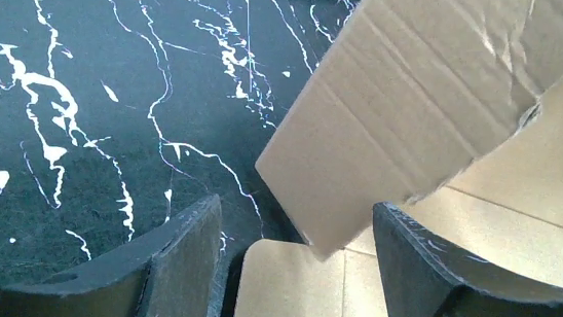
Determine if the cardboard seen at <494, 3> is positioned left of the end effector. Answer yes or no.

No

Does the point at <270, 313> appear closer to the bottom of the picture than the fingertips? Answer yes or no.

Yes

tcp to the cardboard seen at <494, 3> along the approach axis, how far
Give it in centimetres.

2.3 cm

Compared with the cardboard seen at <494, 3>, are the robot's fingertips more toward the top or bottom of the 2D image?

Bottom

